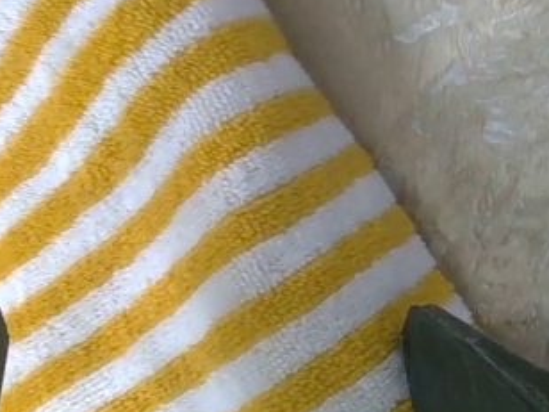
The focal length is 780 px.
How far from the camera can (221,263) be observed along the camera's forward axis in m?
0.15

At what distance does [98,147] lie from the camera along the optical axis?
166mm

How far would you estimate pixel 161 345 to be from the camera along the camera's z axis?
16.3 cm

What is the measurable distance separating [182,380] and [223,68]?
6.5cm

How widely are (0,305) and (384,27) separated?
4.38 inches

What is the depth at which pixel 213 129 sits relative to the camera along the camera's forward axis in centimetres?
15.1

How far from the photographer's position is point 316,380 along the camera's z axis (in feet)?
0.49

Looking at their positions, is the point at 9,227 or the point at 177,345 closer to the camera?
the point at 177,345

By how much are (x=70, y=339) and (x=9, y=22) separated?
7.2 cm

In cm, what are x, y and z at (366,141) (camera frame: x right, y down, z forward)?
(2.1, -1.5, 18.2)

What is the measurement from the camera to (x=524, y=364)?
11.2cm

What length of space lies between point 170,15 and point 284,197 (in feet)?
0.14

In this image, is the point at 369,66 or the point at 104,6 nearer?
the point at 104,6

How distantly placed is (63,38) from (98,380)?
0.08 meters

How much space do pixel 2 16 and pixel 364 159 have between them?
84 millimetres

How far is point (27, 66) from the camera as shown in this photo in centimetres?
16.8

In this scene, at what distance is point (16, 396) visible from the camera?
0.18 meters

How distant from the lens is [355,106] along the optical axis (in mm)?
182

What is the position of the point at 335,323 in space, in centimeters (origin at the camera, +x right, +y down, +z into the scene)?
(1.2, 2.3, 15.1)

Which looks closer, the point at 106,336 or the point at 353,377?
the point at 353,377

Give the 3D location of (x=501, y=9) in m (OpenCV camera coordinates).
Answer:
(0.045, -0.039, 0.161)
